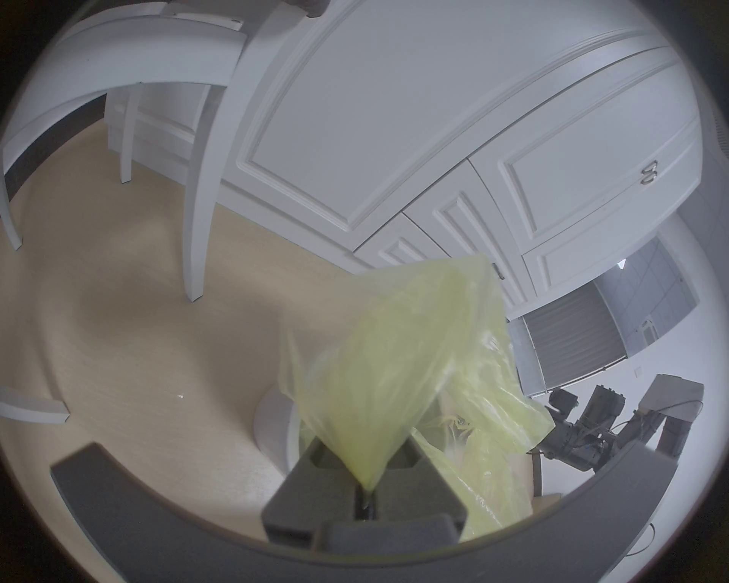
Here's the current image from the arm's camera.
Which of the spot at pixel [292, 425] and the spot at pixel [197, 338] is the camera farther from?
The spot at pixel [197, 338]
What's the distance from my viewpoint to the spot at pixel [201, 197], in mm?
146 millimeters
Distance of the spot at pixel [294, 155] relative to the spot at pixel [243, 397], in mm?
457 millimeters
